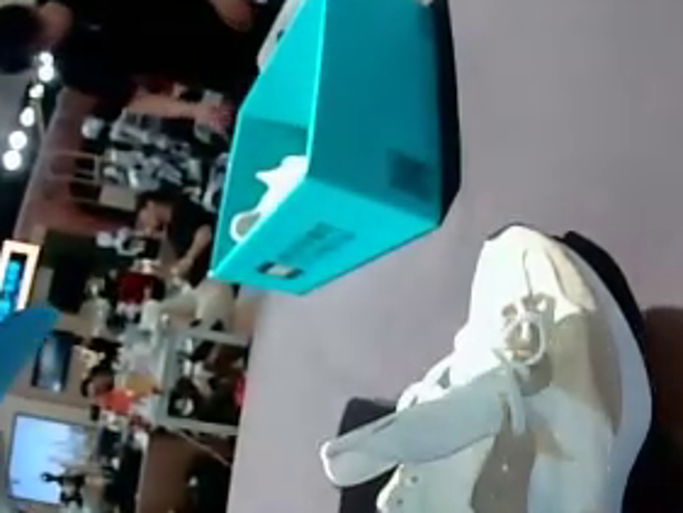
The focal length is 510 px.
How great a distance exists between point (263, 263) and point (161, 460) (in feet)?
7.36

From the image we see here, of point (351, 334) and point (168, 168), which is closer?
point (351, 334)

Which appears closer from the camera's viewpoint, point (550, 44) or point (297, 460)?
point (550, 44)

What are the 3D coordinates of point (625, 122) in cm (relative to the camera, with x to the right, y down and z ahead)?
(19.4, -9.8, 30.3)

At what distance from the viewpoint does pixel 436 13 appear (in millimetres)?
581

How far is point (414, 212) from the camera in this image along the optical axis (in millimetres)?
471

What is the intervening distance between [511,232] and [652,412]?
0.14 m

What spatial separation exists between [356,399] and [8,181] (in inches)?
249.43

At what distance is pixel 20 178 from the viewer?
5355 millimetres

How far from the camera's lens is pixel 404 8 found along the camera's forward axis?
0.56 m

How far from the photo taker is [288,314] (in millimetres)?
812

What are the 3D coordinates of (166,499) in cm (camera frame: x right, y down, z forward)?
(-91.5, 128.0, 238.0)

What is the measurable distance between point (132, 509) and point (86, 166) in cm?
411.7

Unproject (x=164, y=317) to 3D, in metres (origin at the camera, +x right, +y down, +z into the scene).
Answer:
(-0.999, 0.329, 2.758)

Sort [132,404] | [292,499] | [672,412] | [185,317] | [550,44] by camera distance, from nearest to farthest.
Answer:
[672,412], [550,44], [292,499], [132,404], [185,317]

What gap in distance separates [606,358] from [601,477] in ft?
0.20

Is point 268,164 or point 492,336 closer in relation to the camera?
point 492,336

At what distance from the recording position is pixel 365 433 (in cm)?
20.6

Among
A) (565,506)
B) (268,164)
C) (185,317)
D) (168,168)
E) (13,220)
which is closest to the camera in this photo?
(565,506)

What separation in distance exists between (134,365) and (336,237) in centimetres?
254.6

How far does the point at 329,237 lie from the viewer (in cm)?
54.7

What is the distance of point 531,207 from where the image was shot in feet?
1.24

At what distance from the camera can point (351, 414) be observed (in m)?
0.55
